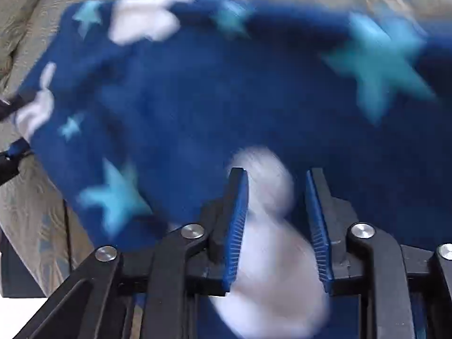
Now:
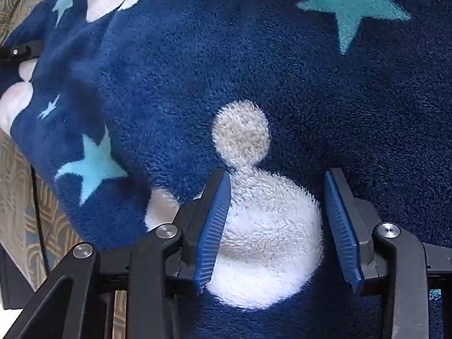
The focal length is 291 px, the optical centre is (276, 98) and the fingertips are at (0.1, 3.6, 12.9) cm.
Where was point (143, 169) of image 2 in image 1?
[166, 207]
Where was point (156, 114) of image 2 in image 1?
[180, 153]
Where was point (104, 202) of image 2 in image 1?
[129, 234]
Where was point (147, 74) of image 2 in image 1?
[173, 111]
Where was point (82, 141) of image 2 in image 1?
[107, 169]
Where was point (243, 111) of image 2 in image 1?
[261, 156]
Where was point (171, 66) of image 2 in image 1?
[197, 107]
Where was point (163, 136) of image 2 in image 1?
[186, 177]
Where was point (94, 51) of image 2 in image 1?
[121, 78]
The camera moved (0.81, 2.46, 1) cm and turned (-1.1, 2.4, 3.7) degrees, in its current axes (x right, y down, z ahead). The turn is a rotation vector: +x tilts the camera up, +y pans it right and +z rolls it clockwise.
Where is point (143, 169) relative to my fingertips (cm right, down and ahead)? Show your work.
Same point in image 1: (166, 207)
Lens distortion: too large to triangulate
Depth ~ 13.3 cm
Right of the camera ~ -6.7 cm
Down from the camera ~ 3.6 cm
Offset = (right, down, depth) - fingertips = (-6.7, 3.6, 13.3) - (0.1, 3.6, 12.9) = (-6.8, 0.0, 0.4) cm
Between the fingers? no
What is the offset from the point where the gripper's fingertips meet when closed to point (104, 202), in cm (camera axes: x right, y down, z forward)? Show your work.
Same point in image 1: (129, 234)
Lens distortion: too large to triangulate
Depth ~ 13.3 cm
Right of the camera ~ -9.5 cm
Down from the camera ~ 5.7 cm
Offset = (right, down, depth) - fingertips = (-9.5, 5.7, 13.3) - (0.1, 3.6, 12.9) = (-9.6, 2.1, 0.4) cm
Between the fingers? no
